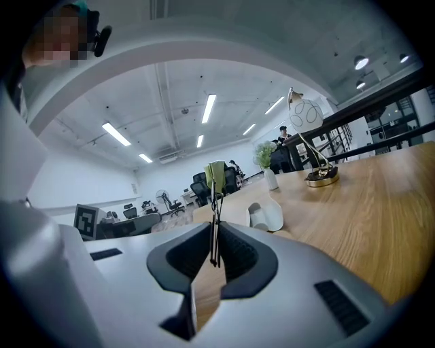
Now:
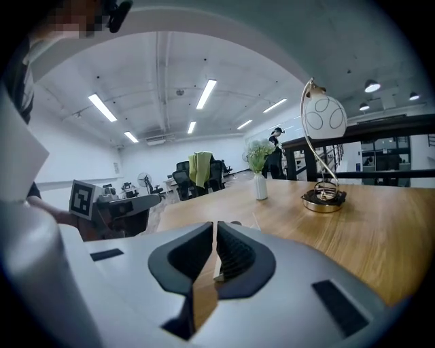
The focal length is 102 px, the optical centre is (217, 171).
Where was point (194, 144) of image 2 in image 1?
[204, 156]
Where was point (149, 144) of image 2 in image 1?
[162, 162]
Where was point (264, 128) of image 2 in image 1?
[268, 129]
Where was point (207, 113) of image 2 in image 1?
[212, 125]
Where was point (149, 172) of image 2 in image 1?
[166, 188]
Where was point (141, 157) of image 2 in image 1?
[156, 175]
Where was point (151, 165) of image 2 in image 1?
[167, 182]
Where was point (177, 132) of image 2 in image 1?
[187, 148]
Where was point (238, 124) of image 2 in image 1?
[243, 129]
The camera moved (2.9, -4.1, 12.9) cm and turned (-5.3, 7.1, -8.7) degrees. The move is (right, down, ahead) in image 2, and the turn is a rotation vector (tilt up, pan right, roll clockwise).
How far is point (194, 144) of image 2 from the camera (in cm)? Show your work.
Same point in image 1: (204, 156)
Lens distortion: small
Corrected for the turn = (204, 156) rotated by (5.3, -7.1, 8.7) degrees = (194, 143)
Parallax in y = 143 − 144 = -1 px, too small to triangulate
Depth ≈ 546.1 cm
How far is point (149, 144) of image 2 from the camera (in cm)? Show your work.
Same point in image 1: (162, 162)
Lens distortion: too large to triangulate
Depth ≈ 472.0 cm
